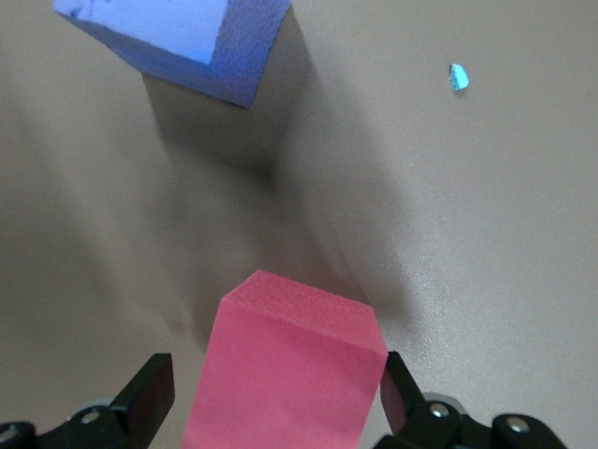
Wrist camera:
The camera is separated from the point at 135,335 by 0.188m.
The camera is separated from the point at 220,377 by 0.122m.
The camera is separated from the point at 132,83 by 0.185m.
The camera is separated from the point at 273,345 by 0.121m.
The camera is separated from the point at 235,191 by 0.181m.
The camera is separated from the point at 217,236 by 0.183m.
